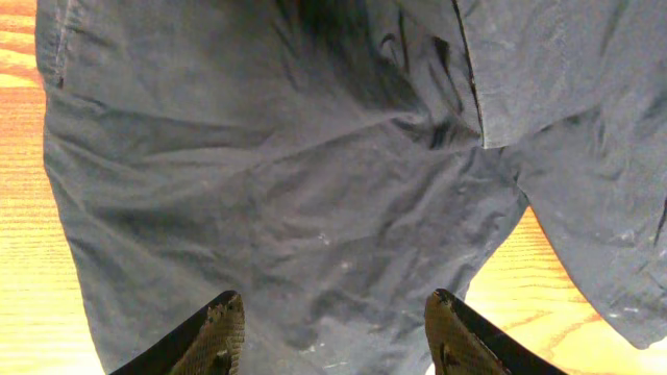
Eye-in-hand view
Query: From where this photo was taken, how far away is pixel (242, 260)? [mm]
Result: 230 mm.
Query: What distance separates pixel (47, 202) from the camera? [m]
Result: 0.206 m.
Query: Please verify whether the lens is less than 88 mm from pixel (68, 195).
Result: Nope.
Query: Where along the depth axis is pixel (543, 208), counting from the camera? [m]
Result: 0.250 m.
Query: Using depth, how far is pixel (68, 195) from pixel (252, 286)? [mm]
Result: 128 mm.
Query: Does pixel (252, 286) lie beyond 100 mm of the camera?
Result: Yep.
